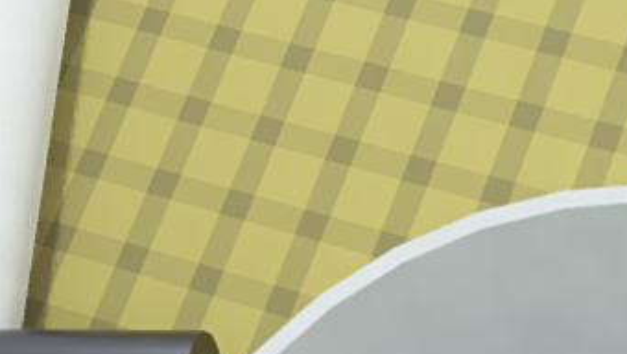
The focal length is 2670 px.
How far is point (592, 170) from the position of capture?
549mm

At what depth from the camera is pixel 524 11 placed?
22.36 inches

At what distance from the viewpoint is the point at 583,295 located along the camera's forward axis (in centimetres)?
47.7

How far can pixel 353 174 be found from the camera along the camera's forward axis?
563 millimetres

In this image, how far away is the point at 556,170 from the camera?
551 mm

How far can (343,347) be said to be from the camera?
1.510 ft
